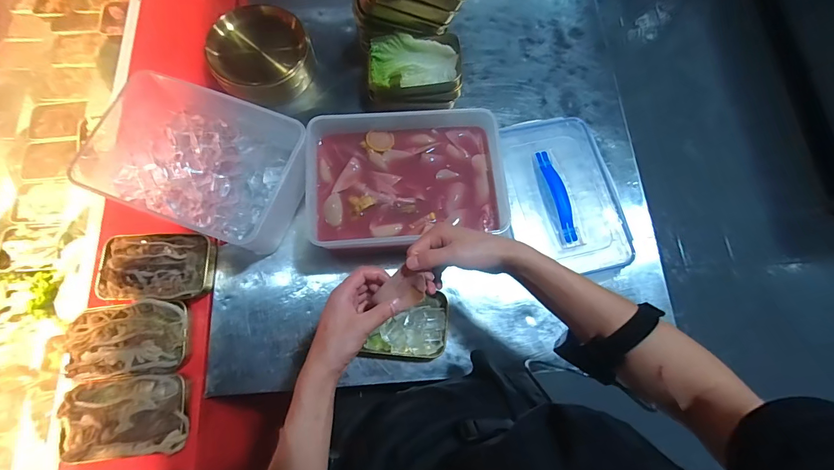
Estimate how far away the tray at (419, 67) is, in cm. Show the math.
Endpoints: (367, 71), (461, 71)
Real size ~ 18.5 cm
Apparent size = 461 - 367 = 94 px
Focal length ~ 360 px
Depth = focal length * real size / apparent size = 360 * 18.5 / 94 = 70.9 cm
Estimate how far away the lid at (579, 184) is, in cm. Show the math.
Endpoints: (551, 118), (584, 275)
Real size ~ 30.4 cm
Apparent size = sqrt((584 - 551)**2 + (275 - 118)**2) = 160 px
Depth = focal length * real size / apparent size = 360 * 30.4 / 160 = 68.4 cm
